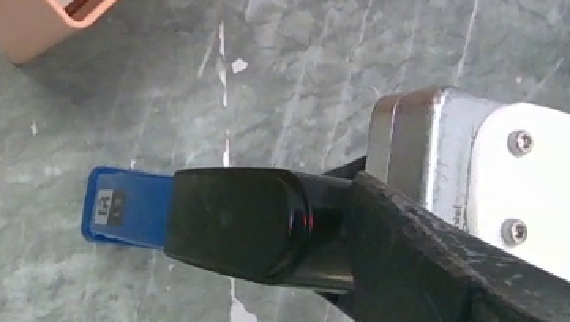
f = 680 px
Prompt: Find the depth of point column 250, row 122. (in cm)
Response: Looks like 33.7 centimetres.

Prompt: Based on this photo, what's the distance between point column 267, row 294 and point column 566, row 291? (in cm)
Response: My estimate is 26.1 centimetres.

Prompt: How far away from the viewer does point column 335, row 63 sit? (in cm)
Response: I'd estimate 36.6 centimetres.

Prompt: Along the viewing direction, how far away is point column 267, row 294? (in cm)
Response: Around 34.2 centimetres.

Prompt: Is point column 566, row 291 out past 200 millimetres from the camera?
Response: no

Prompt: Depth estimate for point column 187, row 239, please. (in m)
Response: Maybe 0.185 metres.

